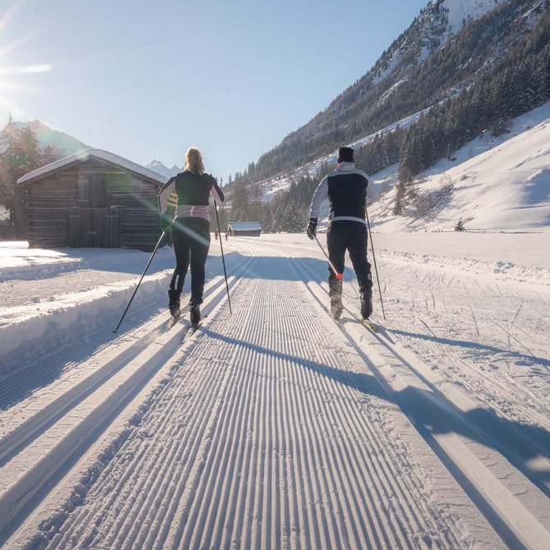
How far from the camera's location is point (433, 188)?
1810 inches

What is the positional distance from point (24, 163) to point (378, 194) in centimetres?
3684

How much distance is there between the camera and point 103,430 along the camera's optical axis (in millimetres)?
1682

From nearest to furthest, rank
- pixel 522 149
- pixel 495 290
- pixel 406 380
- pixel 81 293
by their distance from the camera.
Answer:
1. pixel 406 380
2. pixel 81 293
3. pixel 495 290
4. pixel 522 149

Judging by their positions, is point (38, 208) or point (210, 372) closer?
point (210, 372)

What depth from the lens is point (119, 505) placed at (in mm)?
1230

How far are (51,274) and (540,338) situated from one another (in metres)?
8.50

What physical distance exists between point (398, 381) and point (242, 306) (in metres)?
2.93

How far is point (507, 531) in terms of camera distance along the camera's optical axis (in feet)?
3.77

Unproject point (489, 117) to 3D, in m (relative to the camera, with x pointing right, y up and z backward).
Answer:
(45.45, 33.52, -65.23)

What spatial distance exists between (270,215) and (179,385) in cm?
7362

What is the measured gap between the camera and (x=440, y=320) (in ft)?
12.9

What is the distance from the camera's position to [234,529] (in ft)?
3.77

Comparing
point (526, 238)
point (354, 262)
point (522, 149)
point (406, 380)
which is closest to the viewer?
point (406, 380)

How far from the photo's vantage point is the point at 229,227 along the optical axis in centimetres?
5312

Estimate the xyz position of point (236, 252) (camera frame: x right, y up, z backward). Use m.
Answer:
(-2.10, 1.22, -16.66)

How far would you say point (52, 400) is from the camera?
6.32 ft

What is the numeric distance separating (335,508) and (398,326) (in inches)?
110

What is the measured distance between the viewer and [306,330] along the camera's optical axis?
3581mm

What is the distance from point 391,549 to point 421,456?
21.2 inches

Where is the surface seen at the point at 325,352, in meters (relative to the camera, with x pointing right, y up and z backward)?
(0.47, -0.72, -2.90)

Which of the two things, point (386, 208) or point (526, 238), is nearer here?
point (526, 238)

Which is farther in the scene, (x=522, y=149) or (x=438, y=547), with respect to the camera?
(x=522, y=149)
